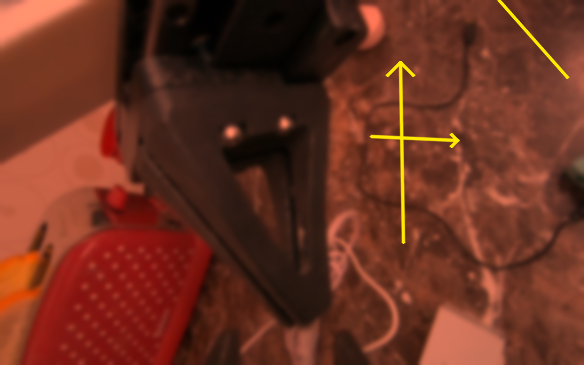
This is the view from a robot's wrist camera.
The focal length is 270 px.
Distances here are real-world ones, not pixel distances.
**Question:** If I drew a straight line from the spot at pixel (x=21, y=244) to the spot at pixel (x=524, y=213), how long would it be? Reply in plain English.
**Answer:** The straight-line distance between the spot at pixel (x=21, y=244) and the spot at pixel (x=524, y=213) is 70.3 cm.

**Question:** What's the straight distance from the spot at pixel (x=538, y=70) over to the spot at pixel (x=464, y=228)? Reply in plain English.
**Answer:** Measured point to point, the spot at pixel (x=538, y=70) and the spot at pixel (x=464, y=228) are 13.9 cm apart.

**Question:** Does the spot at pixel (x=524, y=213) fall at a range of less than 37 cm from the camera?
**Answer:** Yep.

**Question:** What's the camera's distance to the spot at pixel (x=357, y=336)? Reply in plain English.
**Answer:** The z-distance from the camera to the spot at pixel (x=357, y=336) is 27.8 cm.

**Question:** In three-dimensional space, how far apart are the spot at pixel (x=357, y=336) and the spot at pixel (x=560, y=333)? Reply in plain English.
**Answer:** Going straight from the spot at pixel (x=357, y=336) to the spot at pixel (x=560, y=333) covers 15.4 cm.

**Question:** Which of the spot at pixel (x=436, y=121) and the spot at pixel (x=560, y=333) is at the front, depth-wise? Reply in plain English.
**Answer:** Comparing the spot at pixel (x=436, y=121) and the spot at pixel (x=560, y=333), the smaller distance from the camera belongs to the spot at pixel (x=560, y=333).

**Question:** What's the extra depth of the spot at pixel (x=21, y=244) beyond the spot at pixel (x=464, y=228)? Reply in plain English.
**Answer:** The distance from the camera to the spot at pixel (x=21, y=244) minus the distance to the spot at pixel (x=464, y=228) comes out to 21.6 cm.

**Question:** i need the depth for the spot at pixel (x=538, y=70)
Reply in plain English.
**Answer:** The camera sees the spot at pixel (x=538, y=70) at a depth of 23.7 cm.

